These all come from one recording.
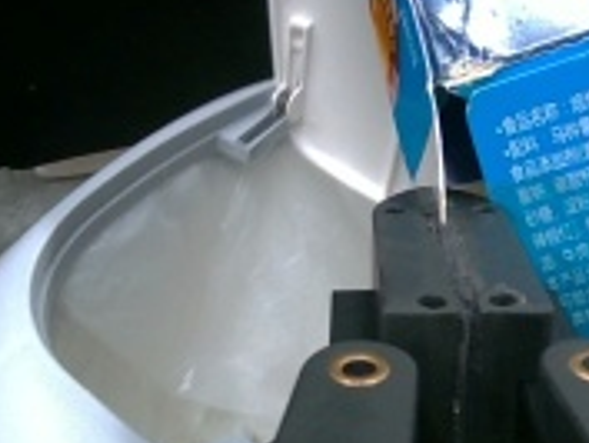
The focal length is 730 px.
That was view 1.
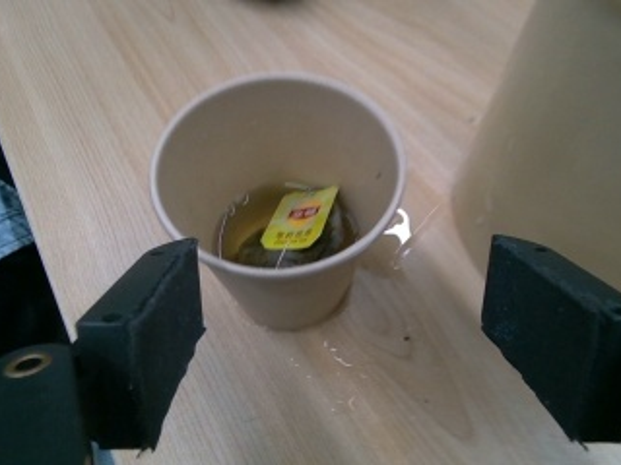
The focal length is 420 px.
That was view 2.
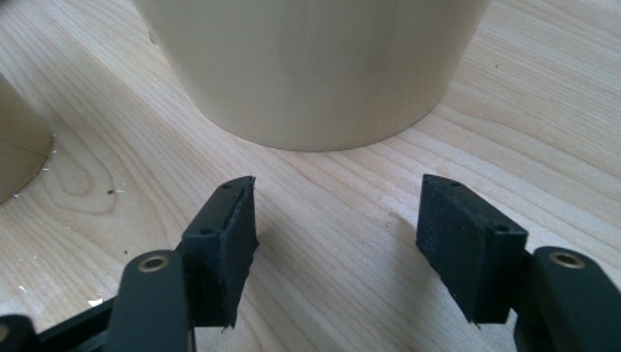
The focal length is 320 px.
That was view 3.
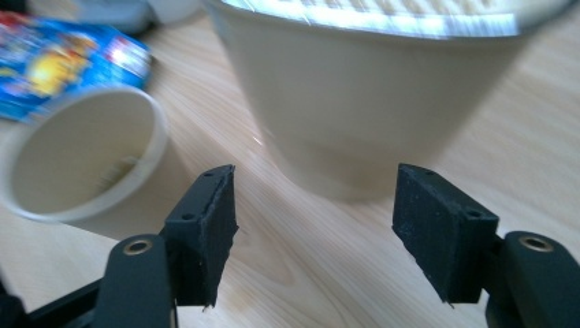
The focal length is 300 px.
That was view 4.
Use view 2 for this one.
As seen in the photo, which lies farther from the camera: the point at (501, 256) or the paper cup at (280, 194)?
The paper cup at (280, 194).
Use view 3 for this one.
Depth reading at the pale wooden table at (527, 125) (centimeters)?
13.3 cm.
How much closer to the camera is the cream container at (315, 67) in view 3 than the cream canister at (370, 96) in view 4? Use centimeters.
2.2 cm.
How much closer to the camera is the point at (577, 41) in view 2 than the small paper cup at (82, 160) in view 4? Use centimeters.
5.4 cm.
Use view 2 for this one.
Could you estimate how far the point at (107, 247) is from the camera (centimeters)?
20.3 cm.
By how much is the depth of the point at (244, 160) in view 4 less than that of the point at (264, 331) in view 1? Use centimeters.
6.3 cm.
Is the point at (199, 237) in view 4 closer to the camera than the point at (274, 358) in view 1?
Yes.
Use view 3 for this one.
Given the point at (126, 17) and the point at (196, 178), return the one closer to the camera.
The point at (196, 178).
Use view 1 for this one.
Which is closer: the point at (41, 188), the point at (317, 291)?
The point at (317, 291).
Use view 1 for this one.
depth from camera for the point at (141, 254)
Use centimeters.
21.7 cm.
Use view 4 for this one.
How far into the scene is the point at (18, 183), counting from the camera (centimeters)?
13.8 cm.
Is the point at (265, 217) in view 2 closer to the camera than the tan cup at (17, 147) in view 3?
No.
